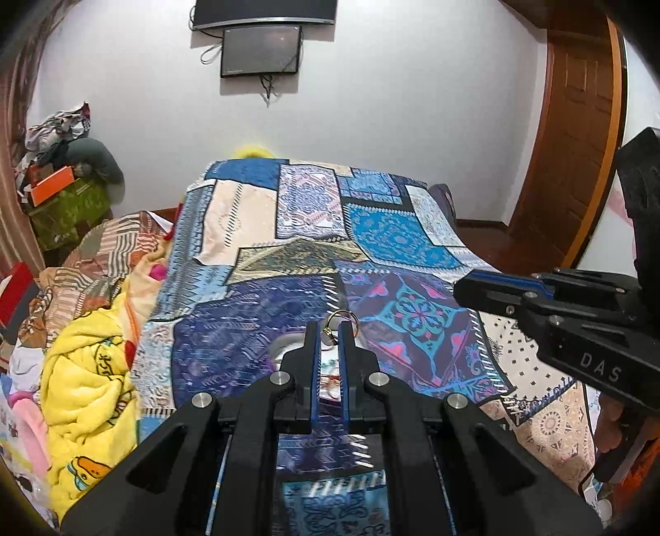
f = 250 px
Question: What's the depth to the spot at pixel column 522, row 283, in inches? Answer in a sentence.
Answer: The estimated depth of the spot at pixel column 522, row 283 from the camera is 4.3 inches.

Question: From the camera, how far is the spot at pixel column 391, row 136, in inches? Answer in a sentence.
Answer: The distance from the camera to the spot at pixel column 391, row 136 is 53.2 inches.

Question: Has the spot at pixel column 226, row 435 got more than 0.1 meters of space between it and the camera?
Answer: no

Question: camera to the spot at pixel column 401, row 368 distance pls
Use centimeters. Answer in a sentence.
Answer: The spot at pixel column 401, row 368 has a depth from the camera of 26.1 centimeters.

